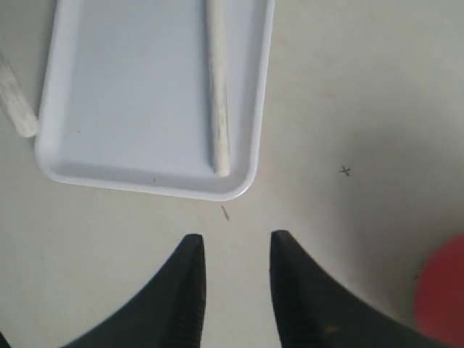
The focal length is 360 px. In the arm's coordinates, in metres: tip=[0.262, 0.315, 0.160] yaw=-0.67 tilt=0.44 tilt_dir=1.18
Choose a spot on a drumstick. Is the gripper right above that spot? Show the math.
Drumstick: pixel (225, 148)
Going straight down, the gripper lands at: (256, 214)
Gap right in the image: about -0.028 m
Gap up in the image: about 0.057 m
Image right, in the arm's axes = (cos(yaw), sin(yaw)) = (cos(-0.67), sin(-0.67)) = (0.784, -0.621)
Image up, in the arm's axes = (-sin(yaw), cos(yaw)) = (0.621, 0.784)
Move = gap right * image right + gap up * image up = -0.028 * (0.784, -0.621) + 0.057 * (0.621, 0.784) = (0.013, 0.062) m
Target = tip + move = (0.262, 0.315) + (0.013, 0.062) = (0.275, 0.377) m
Distance to move = sqrt(0.013^2 + 0.062^2) = 0.063 m
Lined up (within 0.02 m)? 0.063 >= 0.02, so no
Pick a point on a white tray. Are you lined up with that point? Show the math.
White tray: pixel (125, 110)
Going straight down, the gripper lands at: (256, 214)
Gap right in the image: about -0.121 m
Gap up in the image: about 0.090 m
Image right, in the arm's axes = (cos(yaw), sin(yaw)) = (cos(-0.67), sin(-0.67)) = (0.784, -0.621)
Image up, in the arm's axes = (-sin(yaw), cos(yaw)) = (0.621, 0.784)
Move = gap right * image right + gap up * image up = -0.121 * (0.784, -0.621) + 0.090 * (0.621, 0.784) = (-0.039, 0.146) m
Target = tip + move = (0.262, 0.315) + (-0.039, 0.146) = (0.223, 0.461) m
Distance to move = sqrt((-0.039)^2 + 0.146^2) = 0.151 m
Lined up (within 0.02 m)? 0.151 >= 0.02, so no
